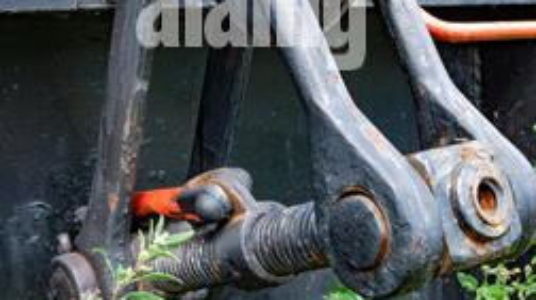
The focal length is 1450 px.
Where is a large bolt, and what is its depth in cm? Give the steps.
Pixel: (358, 232)
Edges: (347, 196), (369, 269)
Span in the image = sqrt((369 - 347)^2 + (269 - 196)^2) = 76 px
Actual span: about 5.4 cm
Depth = focal length * actual span / span in the image = 1450 * 5.4 / 76 = 103.0 cm
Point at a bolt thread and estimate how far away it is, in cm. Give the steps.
Pixel: (288, 241)
Edges: (258, 220), (324, 267)
Span in the image = sqrt((324 - 258)^2 + (267 - 220)^2) = 81 px
Actual span: about 6.3 cm
Depth = focal length * actual span / span in the image = 1450 * 6.3 / 81 = 112.8 cm
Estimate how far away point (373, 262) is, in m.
1.029
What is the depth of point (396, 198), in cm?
101.7
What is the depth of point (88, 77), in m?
1.431
